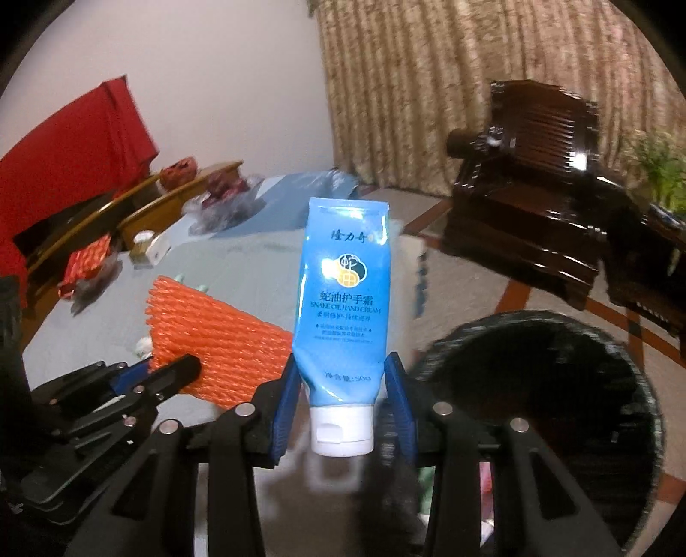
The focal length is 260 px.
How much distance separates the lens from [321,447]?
9.5 centimetres

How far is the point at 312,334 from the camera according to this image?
0.369ft

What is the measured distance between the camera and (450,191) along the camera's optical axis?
1881 millimetres

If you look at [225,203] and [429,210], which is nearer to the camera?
[225,203]

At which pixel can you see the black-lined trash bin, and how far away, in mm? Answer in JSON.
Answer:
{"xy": [544, 385], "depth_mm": 248}

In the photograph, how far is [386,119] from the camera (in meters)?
1.832

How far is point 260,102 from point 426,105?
1.287 meters

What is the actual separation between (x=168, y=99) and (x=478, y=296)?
2150 millimetres

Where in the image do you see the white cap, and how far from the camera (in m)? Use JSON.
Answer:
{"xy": [341, 435], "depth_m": 0.099}

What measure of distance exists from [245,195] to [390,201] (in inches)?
60.44

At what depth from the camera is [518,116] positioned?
1.032 m

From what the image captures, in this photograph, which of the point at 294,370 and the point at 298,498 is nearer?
the point at 294,370

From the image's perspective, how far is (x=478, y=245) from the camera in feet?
3.674

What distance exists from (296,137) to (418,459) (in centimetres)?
243.7

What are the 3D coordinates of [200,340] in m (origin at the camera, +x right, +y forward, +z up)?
(-0.089, 0.146, -0.030)

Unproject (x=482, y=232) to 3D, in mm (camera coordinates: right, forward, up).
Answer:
(637, 1067, 272)

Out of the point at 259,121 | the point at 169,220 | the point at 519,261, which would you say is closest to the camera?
the point at 519,261

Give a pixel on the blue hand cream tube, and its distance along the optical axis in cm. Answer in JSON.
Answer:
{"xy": [344, 308], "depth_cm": 11.8}

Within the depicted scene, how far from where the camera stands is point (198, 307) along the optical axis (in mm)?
152

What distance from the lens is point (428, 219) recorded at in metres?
1.635
